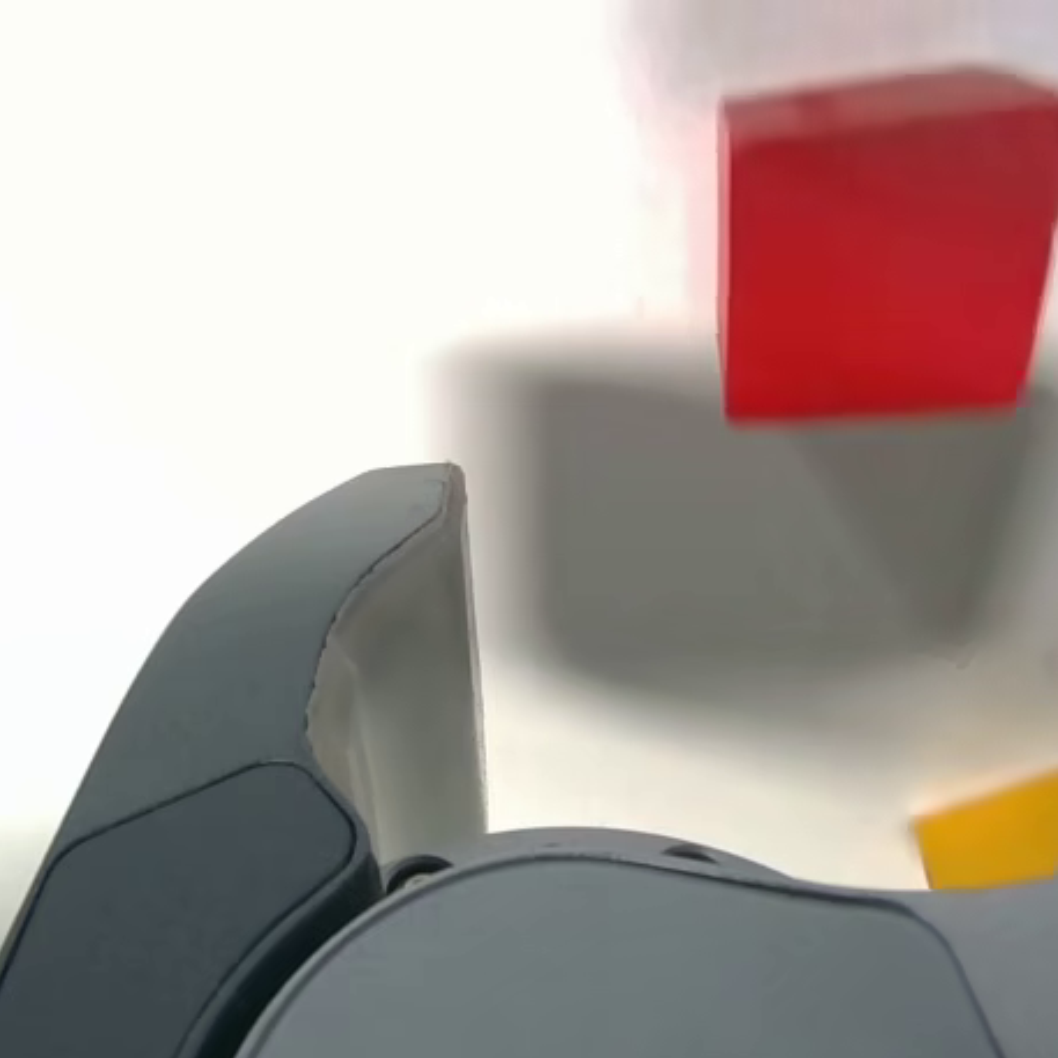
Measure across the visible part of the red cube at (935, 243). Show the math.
Real size ≈ 4.0 cm
Edges: (721, 249), (1054, 241)
Size in pixels = sqrt((1054 - 721)^2 + (249 - 241)^2) = 333 px
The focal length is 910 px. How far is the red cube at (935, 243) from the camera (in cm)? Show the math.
Depth = focal length * real size / size in pixels = 910 * 4.0 / 333 = 10.9 cm
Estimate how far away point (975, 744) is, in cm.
20.7
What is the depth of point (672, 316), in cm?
16.6
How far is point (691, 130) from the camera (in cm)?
14.8
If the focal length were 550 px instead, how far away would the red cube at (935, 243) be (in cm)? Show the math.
Depth = focal length * real size / size in pixels = 550 * 4.0 / 333 = 6.6 cm
